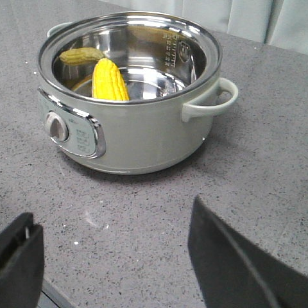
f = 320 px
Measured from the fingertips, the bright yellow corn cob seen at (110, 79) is 35 cm away.
